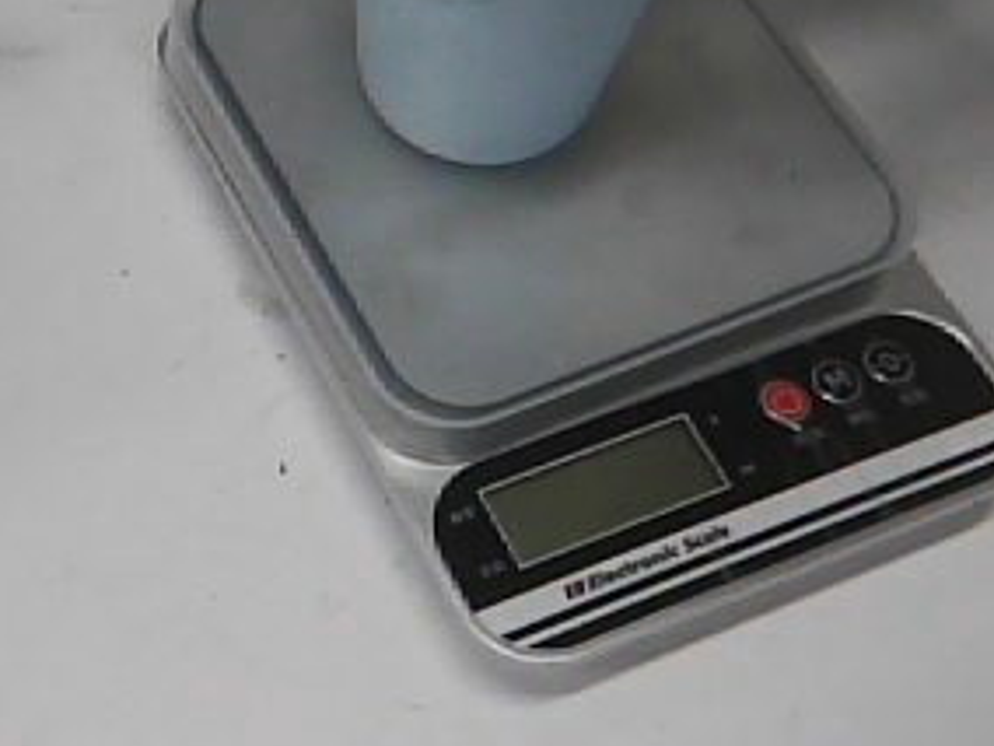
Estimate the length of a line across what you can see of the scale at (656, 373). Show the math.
True size ≈ 14.5 cm
Opposite edges: (329, 381), (841, 106)
Size in pixels = √((841 - 329)² + (381 - 106)²) = 581 px
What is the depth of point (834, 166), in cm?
41.0
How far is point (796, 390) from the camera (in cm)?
39.7
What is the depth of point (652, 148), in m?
0.408
